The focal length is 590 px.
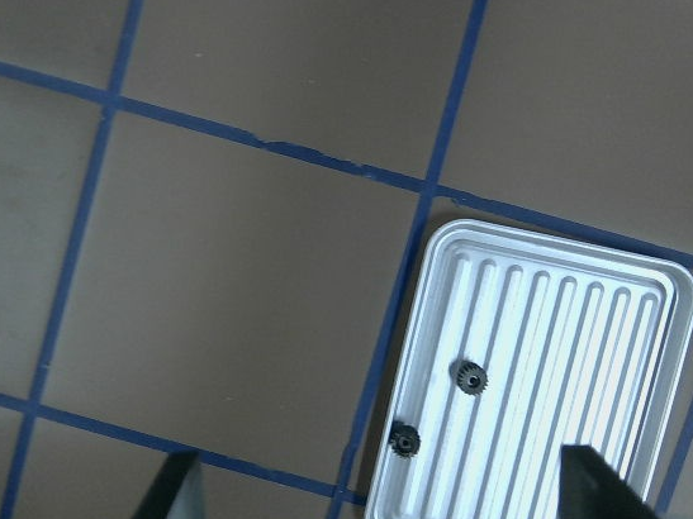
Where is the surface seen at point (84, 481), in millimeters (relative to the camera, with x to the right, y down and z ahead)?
(-195, 165, 436)

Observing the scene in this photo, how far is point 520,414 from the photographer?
0.428 meters

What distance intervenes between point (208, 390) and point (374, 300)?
0.451ft

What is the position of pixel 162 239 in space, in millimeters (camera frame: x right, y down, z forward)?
(-131, -14, 418)

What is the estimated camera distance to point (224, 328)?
1.392 ft

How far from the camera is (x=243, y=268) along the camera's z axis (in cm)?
41.9

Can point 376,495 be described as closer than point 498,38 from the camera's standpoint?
No

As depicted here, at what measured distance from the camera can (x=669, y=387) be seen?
42.9 cm

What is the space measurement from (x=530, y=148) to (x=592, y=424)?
0.202m

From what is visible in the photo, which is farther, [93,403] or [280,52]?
[93,403]

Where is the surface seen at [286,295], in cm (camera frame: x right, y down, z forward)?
(-4.3, 2.6, 42.1)

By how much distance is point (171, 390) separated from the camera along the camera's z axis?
429 mm

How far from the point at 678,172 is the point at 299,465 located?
13.43 inches

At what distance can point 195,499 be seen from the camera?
5.49 inches

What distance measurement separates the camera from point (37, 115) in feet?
1.346

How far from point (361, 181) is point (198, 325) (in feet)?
0.513

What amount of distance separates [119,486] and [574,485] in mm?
388

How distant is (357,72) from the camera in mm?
404

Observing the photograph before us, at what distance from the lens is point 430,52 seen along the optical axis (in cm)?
40.4

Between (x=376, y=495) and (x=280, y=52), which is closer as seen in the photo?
(x=280, y=52)
